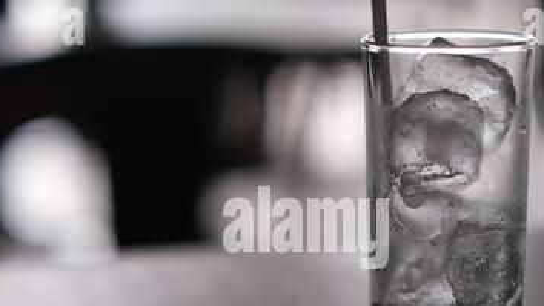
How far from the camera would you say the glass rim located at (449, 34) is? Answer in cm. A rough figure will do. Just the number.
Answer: 68
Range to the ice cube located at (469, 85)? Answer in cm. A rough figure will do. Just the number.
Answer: 66
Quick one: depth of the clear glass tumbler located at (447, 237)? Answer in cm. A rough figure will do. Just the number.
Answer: 66
